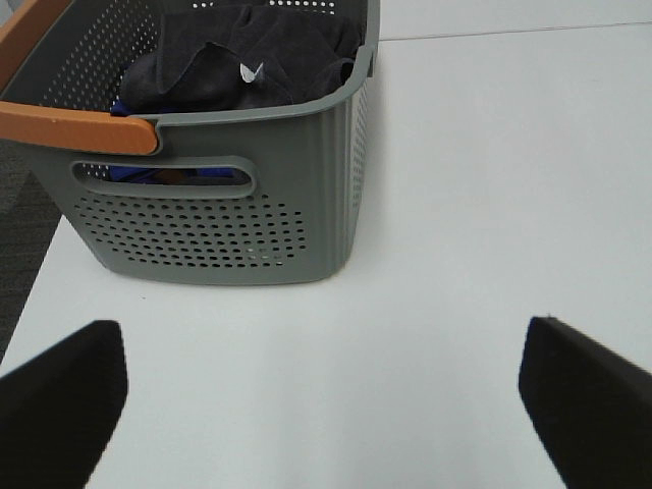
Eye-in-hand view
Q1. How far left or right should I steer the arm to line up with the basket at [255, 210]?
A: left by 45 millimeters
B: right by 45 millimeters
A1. A: left by 45 millimeters

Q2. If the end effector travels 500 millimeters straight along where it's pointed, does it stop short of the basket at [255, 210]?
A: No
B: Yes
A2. A: No

